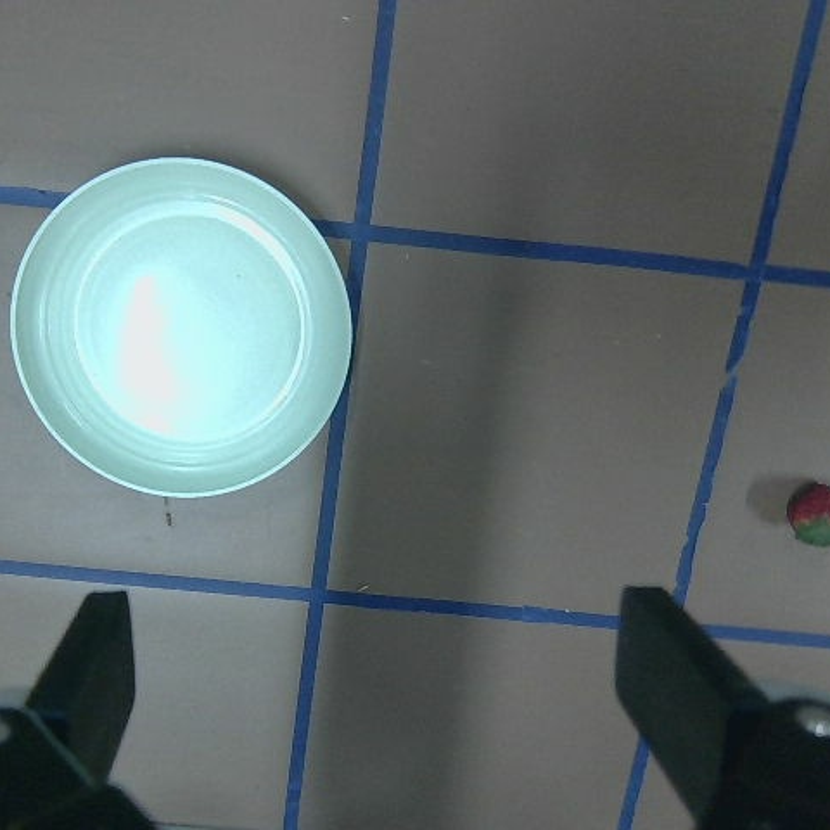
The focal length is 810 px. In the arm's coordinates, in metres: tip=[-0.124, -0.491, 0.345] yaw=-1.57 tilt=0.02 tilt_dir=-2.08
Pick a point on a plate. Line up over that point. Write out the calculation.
Plate: at (180, 319)
Spot straight below the gripper: (335, 359)
Offset right in the image ~ -0.091 m
Offset up in the image ~ 0.024 m
Image right, in the arm's axes = (cos(yaw), sin(yaw)) = (cos(-1.57), sin(-1.57)) = (0.001, -1.000)
Image up, in the arm's axes = (-sin(yaw), cos(yaw)) = (1.000, 0.001)
Move = offset right * image right + offset up * image up = -0.091 * (0.001, -1.000) + 0.024 * (1.000, 0.001) = (0.024, 0.091) m
Goal = tip + move = (-0.124, -0.491) + (0.024, 0.091) = (-0.100, -0.400) m
Distance to move = sqrt(0.024**2 + 0.091**2) = 0.094 m
Lined up before the move (within 0.02 m)? 0.094 >= 0.02, so no
